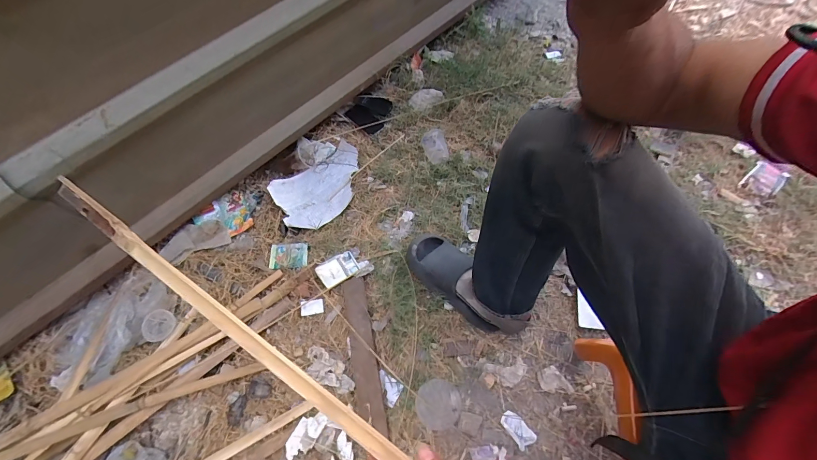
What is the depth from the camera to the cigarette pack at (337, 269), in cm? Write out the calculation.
Opposite edges: (319, 279), (355, 258)
True size parallel to the image plane ≈ 10.3 cm
Apparent size = √((355 − 319)² + (279 − 258)²) = 42 px
Focal length ≈ 340 px
Distance from the camera = focal length × true size ÷ apparent size = 340 × 10.3 ÷ 42 = 83.4 cm
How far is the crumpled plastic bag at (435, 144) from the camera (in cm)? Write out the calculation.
Opposite edges: (429, 130), (440, 163)
True size parallel to the image plane ≈ 10.3 cm
Apparent size = √((440 − 429)² + (163 − 130)²) = 35 px
Distance from the camera = focal length × true size ÷ apparent size = 340 × 10.3 ÷ 35 = 100.1 cm
